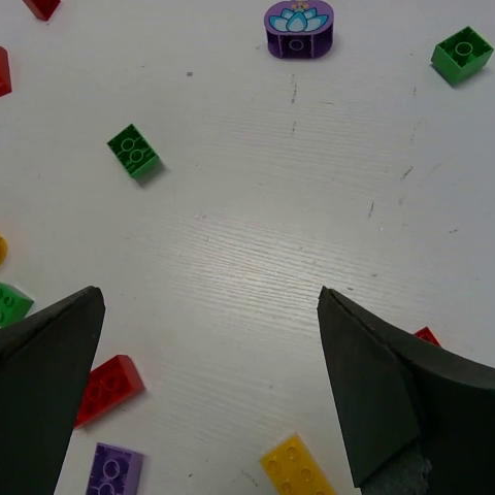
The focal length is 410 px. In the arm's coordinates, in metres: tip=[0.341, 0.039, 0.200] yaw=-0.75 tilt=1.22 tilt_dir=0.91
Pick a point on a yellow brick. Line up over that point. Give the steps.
Yellow brick: pixel (290, 464)
Spot straight below the gripper: (269, 348)
Offset right in the picture: about 0.014 m
Offset up in the picture: about -0.081 m
Picture right, in the arm's axes = (cos(yaw), sin(yaw)) = (cos(-0.75), sin(-0.75)) = (0.732, -0.682)
Picture up, in the arm's axes = (-sin(yaw), cos(yaw)) = (0.682, 0.732)
Move = offset right * picture right + offset up * picture up = 0.014 * (0.732, -0.682) + (-0.081) * (0.682, 0.732) = (-0.045, -0.069) m
New position = tip + move = (0.341, 0.039) + (-0.045, -0.069) = (0.296, -0.030) m
Length of the move = sqrt((-0.045)^2 + (-0.069)^2) = 0.082 m
Lined up to begin with (within 0.02 m)? 0.082 >= 0.02, so no
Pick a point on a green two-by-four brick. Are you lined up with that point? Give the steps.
Green two-by-four brick: pixel (129, 146)
Spot straight below the gripper: (269, 348)
Offset right in the picture: about -0.128 m
Offset up in the picture: about 0.187 m
Picture right, in the arm's axes = (cos(yaw), sin(yaw)) = (cos(-0.75), sin(-0.75)) = (0.732, -0.682)
Picture up, in the arm's axes = (-sin(yaw), cos(yaw)) = (0.682, 0.732)
Move = offset right * picture right + offset up * picture up = -0.128 * (0.732, -0.682) + 0.187 * (0.682, 0.732) = (0.034, 0.224) m
New position = tip + move = (0.341, 0.039) + (0.034, 0.224) = (0.375, 0.263) m
Length of the move = sqrt(0.034^2 + 0.224^2) = 0.227 m
Lined up (within 0.02 m)? 0.227 >= 0.02, so no
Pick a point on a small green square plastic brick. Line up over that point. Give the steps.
Small green square plastic brick: pixel (464, 52)
Spot straight below the gripper: (269, 348)
Offset right in the picture: about 0.175 m
Offset up in the picture: about 0.242 m
Picture right, in the arm's axes = (cos(yaw), sin(yaw)) = (cos(-0.75), sin(-0.75)) = (0.732, -0.682)
Picture up, in the arm's axes = (-sin(yaw), cos(yaw)) = (0.682, 0.732)
Move = offset right * picture right + offset up * picture up = 0.175 * (0.732, -0.682) + 0.242 * (0.682, 0.732) = (0.293, 0.058) m
New position = tip + move = (0.341, 0.039) + (0.293, 0.058) = (0.634, 0.097) m
Length of the move = sqrt(0.293^2 + 0.058^2) = 0.299 m
Lined up to begin with (within 0.02 m)? 0.299 >= 0.02, so no
